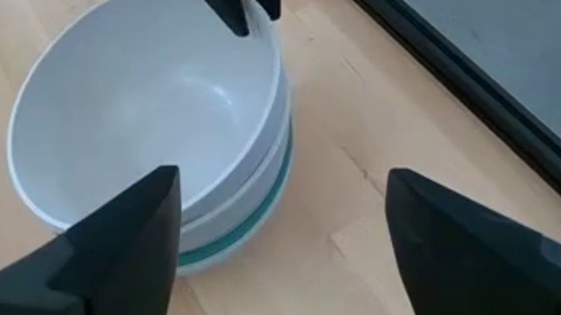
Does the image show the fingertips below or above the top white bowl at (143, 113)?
Below
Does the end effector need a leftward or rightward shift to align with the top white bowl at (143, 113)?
Left
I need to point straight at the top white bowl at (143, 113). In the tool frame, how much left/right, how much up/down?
Left: 6.6 cm; down: 6.3 cm
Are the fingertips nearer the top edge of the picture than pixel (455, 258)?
Yes
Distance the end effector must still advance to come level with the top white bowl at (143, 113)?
21.6 cm
